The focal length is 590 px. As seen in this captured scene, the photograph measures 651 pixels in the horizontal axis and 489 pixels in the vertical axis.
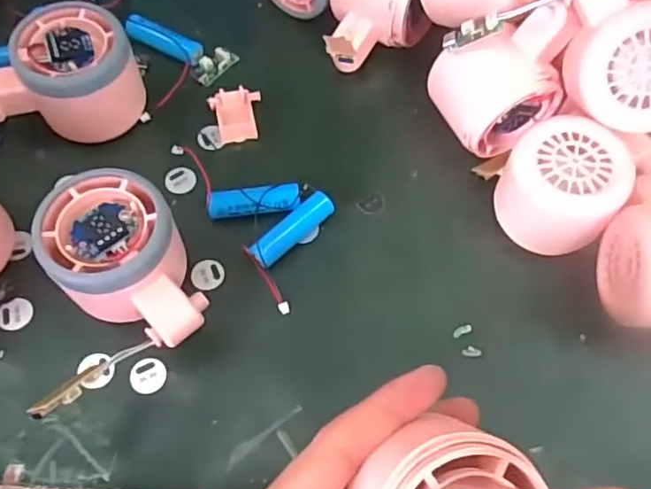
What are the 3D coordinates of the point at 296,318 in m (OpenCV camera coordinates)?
(-0.014, 0.037, 0.293)

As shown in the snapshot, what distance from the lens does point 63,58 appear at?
0.306m

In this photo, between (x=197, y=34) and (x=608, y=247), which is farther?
(x=197, y=34)

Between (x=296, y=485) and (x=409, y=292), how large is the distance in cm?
13.3

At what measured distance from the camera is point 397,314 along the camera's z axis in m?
0.297

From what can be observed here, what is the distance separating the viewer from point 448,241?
31.7 centimetres

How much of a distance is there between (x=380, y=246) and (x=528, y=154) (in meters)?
0.087

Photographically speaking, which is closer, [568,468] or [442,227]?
[568,468]

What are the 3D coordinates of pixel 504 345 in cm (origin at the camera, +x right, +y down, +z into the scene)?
(8.9, 5.0, 29.3)

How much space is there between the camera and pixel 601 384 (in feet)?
0.939

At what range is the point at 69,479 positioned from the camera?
0.263m

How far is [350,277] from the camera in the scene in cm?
30.4

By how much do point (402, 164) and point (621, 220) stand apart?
4.66 inches

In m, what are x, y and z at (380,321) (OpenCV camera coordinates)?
(0.028, 0.038, 0.295)

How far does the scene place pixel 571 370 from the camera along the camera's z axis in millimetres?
288

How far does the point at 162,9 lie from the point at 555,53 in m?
0.246

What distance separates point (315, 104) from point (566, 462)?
0.779ft

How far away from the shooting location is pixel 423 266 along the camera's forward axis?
12.19 inches

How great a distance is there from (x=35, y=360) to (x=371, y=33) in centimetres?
25.1

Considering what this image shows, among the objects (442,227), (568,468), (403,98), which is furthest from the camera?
(403,98)

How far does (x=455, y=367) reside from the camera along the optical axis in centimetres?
28.7

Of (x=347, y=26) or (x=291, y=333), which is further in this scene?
(x=347, y=26)

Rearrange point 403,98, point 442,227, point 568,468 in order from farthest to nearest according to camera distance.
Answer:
1. point 403,98
2. point 442,227
3. point 568,468
